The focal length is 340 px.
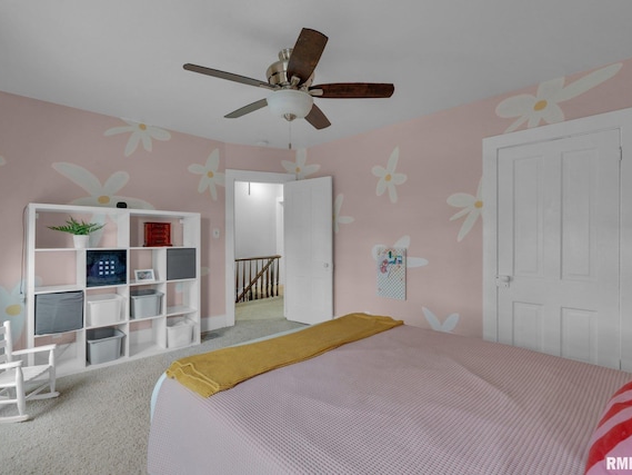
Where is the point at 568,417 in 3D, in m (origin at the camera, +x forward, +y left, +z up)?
(1.25, -0.91, -0.65)

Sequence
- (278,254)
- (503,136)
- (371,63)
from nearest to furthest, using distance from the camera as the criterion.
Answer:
(371,63) → (503,136) → (278,254)

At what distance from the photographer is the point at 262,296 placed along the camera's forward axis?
663 cm

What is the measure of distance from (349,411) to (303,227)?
3.35 metres

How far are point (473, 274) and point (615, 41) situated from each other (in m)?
1.89

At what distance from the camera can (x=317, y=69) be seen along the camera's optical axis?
248cm

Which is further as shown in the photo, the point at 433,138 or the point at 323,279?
the point at 323,279

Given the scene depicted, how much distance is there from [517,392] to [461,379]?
8.5 inches

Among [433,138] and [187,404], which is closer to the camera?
[187,404]

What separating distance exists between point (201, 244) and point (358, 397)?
3.17 metres

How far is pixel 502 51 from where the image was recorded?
7.53ft

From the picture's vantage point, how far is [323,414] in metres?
1.25

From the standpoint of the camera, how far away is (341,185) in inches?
167

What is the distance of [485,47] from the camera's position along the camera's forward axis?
2.24 m

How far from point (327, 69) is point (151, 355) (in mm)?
3048

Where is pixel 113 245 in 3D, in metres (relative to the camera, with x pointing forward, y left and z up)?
(3.33, 2.04, -0.08)

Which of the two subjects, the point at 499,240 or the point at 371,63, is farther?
the point at 499,240

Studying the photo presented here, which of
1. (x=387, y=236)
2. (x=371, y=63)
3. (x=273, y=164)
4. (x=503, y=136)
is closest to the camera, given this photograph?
(x=371, y=63)

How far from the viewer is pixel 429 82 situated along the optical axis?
108 inches

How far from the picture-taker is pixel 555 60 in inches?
94.9

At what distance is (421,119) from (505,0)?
5.53 feet

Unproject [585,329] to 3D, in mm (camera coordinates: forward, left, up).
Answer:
(2576, -1996, -683)

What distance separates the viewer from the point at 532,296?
9.24 ft
